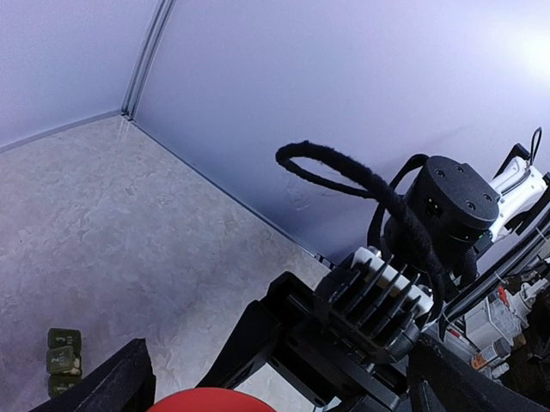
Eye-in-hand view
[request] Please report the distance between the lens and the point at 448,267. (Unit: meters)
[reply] 0.176 meters
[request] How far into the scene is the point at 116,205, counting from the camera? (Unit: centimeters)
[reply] 48.3 centimeters
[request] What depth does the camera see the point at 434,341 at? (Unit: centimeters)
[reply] 8.2 centimeters
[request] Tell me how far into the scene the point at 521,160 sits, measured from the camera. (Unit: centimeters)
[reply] 30.3 centimeters
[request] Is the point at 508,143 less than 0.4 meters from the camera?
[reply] No
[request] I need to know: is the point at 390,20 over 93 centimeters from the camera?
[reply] No
